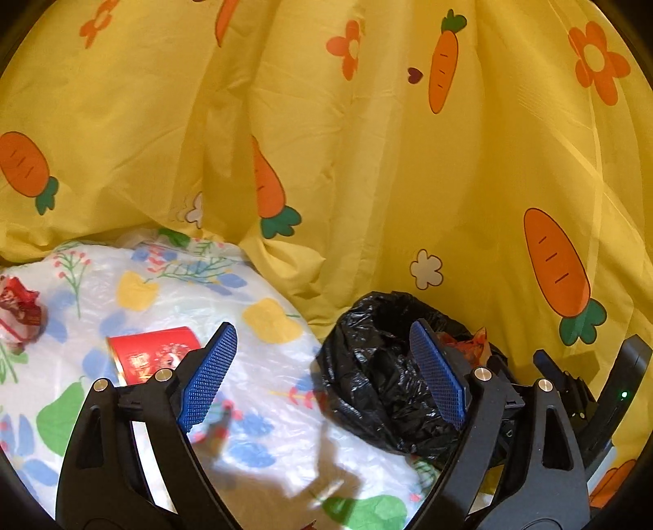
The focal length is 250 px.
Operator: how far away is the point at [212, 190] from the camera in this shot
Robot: 365 millimetres
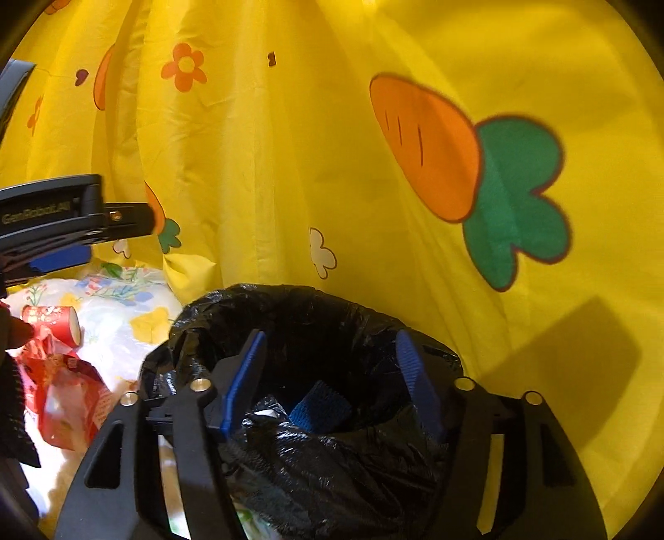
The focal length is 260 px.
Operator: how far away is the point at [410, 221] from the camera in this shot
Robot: 232 millimetres
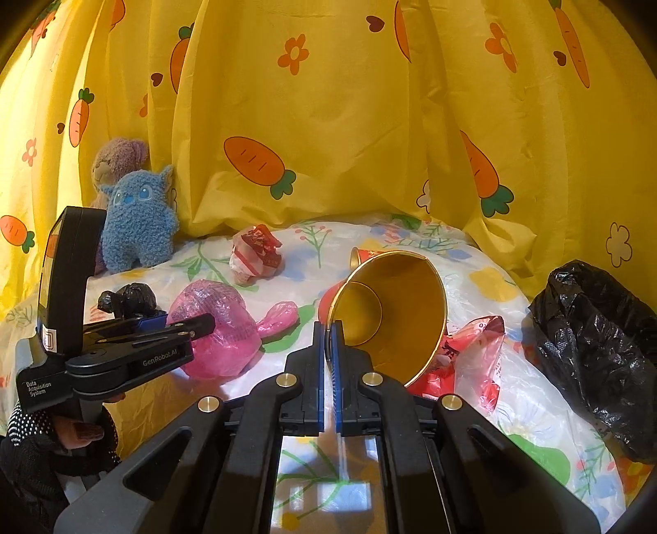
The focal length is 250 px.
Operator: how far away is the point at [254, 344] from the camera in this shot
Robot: 224 millimetres
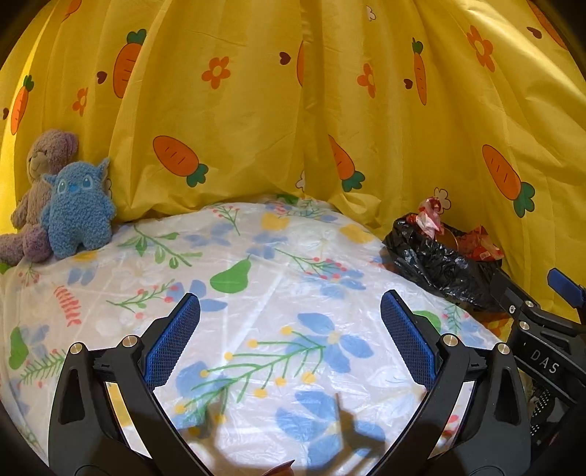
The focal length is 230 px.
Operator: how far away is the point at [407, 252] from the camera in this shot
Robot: 365 millimetres
